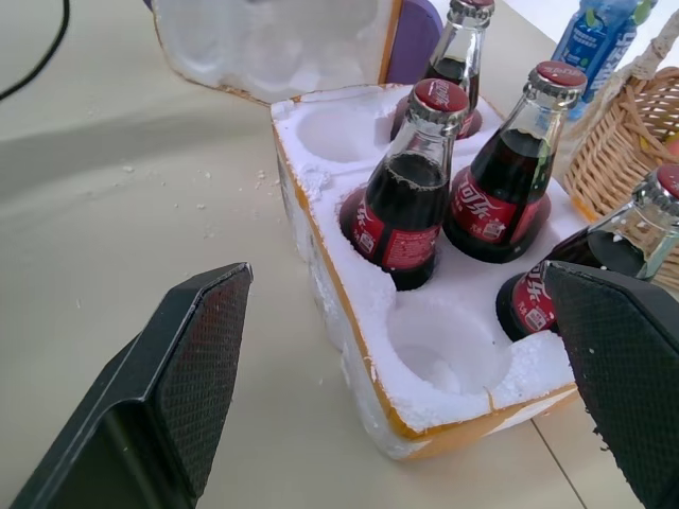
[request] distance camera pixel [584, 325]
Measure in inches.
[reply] Around 3.4 in.
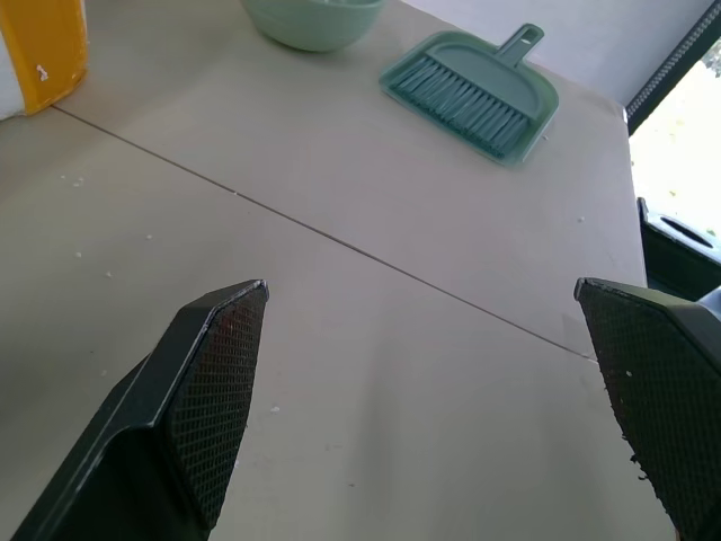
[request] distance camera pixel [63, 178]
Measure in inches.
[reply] Around 9.8 in.
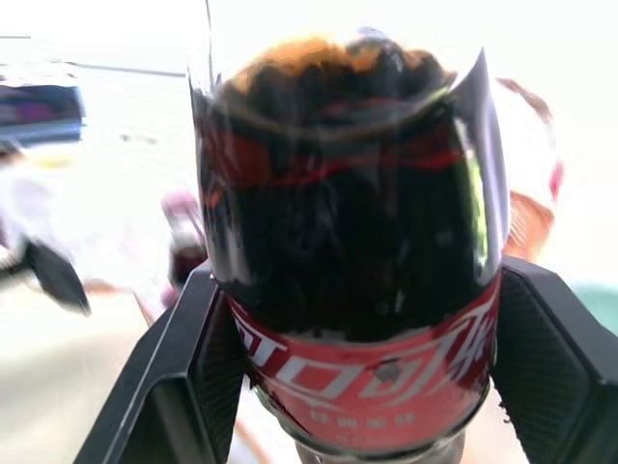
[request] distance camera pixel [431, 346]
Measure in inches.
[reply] Around 2.3 in.
